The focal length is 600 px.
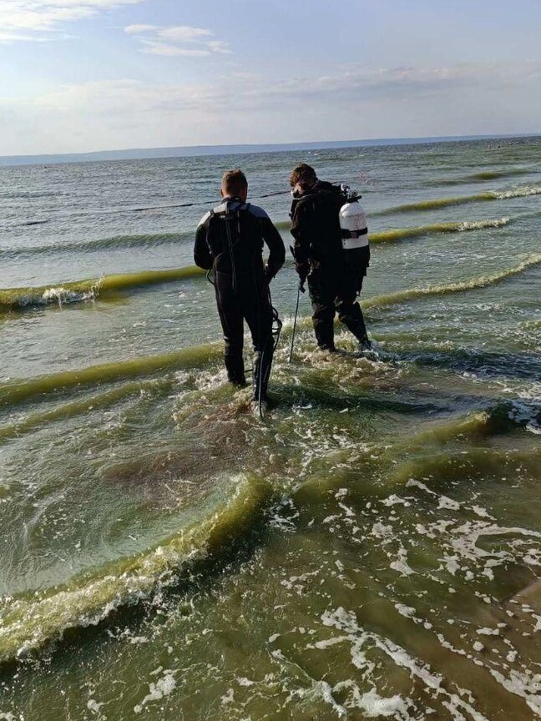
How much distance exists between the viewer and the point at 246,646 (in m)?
3.55

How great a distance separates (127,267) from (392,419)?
12.9 meters

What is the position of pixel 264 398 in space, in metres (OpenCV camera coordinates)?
(-0.07, 0.45, 7.18)

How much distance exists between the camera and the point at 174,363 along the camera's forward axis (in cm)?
919

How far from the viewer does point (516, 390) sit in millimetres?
7128

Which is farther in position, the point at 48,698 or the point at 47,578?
the point at 47,578

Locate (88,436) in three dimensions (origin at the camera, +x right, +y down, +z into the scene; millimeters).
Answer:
(-2012, 838, 6844)

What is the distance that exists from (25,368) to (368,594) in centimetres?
721

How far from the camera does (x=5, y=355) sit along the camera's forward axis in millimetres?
10231

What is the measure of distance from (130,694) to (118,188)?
52009mm

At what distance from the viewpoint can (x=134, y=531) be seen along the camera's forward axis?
4.89m

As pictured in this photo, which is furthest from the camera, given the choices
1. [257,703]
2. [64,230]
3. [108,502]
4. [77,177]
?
[77,177]

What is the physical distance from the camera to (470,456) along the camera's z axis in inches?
218

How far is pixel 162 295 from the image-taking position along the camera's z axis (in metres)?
14.4

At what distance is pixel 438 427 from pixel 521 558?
224cm

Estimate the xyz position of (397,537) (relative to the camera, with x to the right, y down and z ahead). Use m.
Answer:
(0.96, 1.33, 4.46)

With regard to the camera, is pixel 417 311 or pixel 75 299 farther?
pixel 75 299

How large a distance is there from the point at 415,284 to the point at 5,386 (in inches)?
344

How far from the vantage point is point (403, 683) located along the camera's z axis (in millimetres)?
3164

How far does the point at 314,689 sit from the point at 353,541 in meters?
1.38

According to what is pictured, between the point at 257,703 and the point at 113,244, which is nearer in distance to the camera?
the point at 257,703

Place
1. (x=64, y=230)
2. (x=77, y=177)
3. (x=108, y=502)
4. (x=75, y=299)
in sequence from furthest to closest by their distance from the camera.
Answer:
(x=77, y=177) > (x=64, y=230) > (x=75, y=299) > (x=108, y=502)

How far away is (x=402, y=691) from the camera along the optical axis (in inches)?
123
